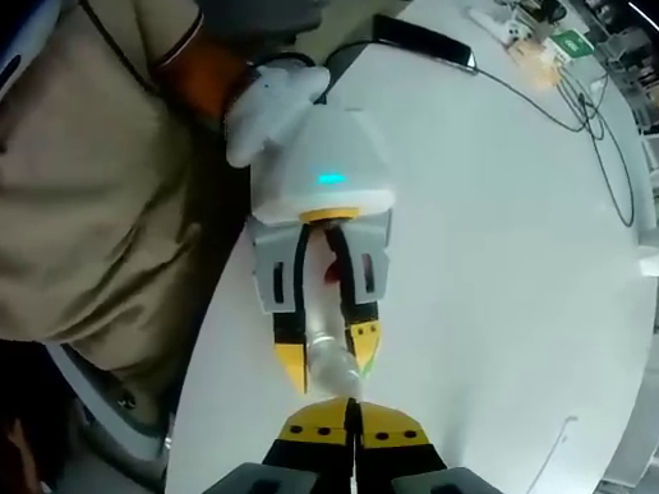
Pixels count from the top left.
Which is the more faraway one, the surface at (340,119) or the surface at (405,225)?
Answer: the surface at (405,225)
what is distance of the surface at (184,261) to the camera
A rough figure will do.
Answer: 0.23m
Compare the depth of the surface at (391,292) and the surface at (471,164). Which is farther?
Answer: the surface at (471,164)
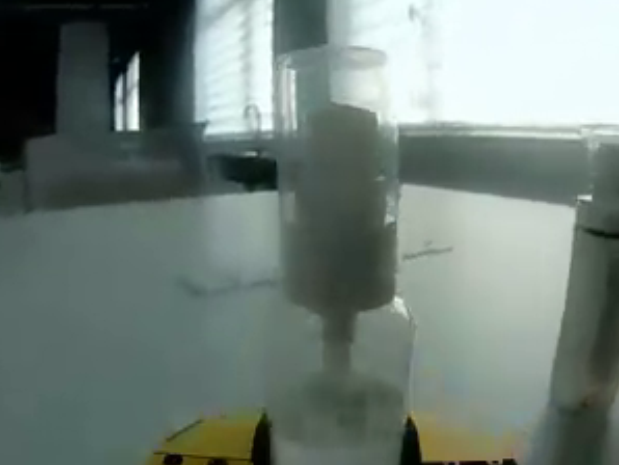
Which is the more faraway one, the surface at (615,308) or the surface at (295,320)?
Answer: the surface at (615,308)
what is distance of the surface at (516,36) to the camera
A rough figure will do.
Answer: 1.24m
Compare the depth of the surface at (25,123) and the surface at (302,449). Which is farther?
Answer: the surface at (25,123)
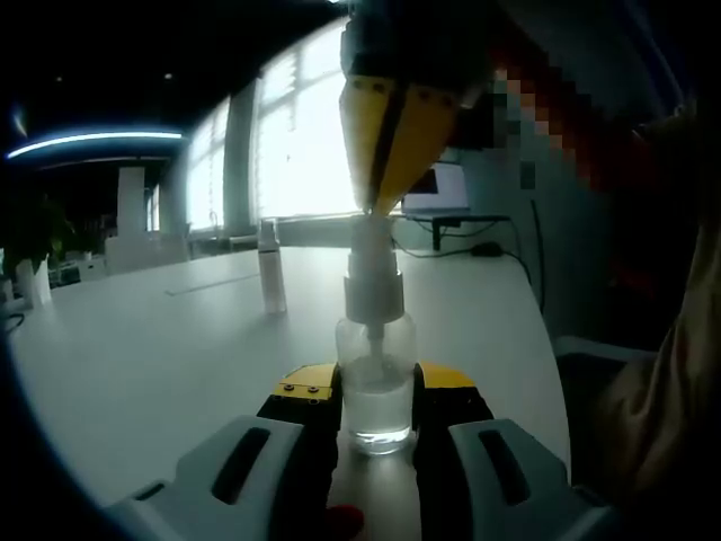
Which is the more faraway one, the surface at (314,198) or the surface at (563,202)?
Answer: the surface at (314,198)
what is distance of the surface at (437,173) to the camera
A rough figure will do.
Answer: 0.90m
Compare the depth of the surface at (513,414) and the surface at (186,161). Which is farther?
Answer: the surface at (186,161)
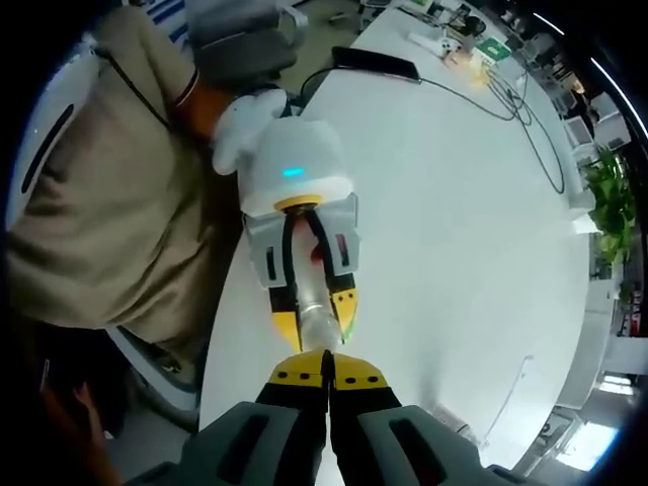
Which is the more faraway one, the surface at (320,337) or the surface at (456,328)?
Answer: the surface at (456,328)
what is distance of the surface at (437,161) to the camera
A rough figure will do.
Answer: 0.27m
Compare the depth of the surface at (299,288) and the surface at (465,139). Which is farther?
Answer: the surface at (465,139)
